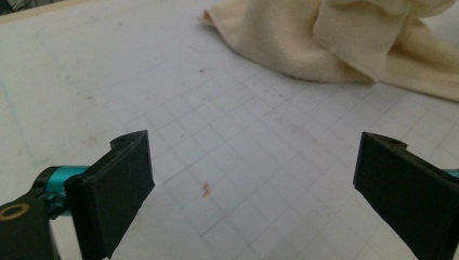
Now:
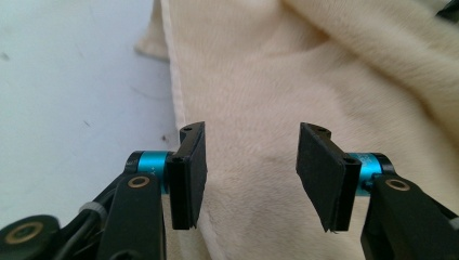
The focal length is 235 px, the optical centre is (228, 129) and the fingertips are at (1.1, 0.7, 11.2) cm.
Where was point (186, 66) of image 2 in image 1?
[232, 36]
